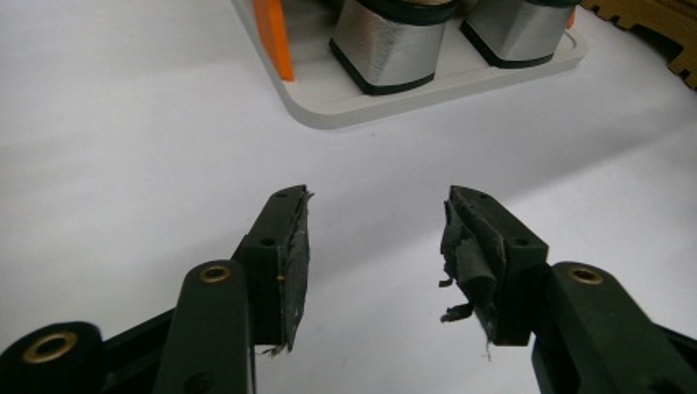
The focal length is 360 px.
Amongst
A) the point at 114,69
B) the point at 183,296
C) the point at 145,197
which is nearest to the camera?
the point at 183,296

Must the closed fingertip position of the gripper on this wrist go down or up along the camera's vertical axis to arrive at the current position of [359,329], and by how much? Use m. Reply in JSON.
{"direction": "down", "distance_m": 0.047}

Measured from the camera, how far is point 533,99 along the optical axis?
245 millimetres

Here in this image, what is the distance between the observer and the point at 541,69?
0.25m

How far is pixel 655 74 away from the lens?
0.951 ft

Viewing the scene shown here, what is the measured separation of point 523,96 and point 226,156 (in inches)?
7.88

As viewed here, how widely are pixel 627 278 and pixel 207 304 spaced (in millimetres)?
208

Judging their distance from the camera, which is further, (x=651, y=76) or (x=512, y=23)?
(x=651, y=76)

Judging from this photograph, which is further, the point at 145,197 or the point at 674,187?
the point at 674,187

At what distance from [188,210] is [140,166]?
0.111 ft

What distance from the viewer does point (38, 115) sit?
0.566 ft

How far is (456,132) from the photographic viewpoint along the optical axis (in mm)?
216

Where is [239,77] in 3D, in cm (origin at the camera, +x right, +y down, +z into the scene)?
(-6.4, -7.0, 20.8)

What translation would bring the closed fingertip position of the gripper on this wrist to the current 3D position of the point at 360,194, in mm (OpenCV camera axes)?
(-3, -9, 67)

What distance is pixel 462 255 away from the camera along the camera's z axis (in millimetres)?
88

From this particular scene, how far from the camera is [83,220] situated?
0.493 ft

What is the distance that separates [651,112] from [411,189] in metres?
0.21

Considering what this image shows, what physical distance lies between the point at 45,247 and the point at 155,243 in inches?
1.61

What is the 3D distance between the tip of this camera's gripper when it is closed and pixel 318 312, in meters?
0.06

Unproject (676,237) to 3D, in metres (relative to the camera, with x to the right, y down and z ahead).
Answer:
(0.187, 0.023, 0.202)

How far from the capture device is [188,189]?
0.17 m

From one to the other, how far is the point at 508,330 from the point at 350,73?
0.17 m

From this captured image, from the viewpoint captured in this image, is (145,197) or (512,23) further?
(512,23)

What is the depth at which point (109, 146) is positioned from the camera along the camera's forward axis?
17.0cm

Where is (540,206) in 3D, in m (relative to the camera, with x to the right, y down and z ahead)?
(0.106, 0.005, 0.197)

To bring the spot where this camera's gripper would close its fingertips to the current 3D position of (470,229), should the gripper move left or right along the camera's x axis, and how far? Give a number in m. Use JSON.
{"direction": "right", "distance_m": 0.022}

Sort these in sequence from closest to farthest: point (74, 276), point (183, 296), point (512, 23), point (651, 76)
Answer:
1. point (183, 296)
2. point (74, 276)
3. point (512, 23)
4. point (651, 76)
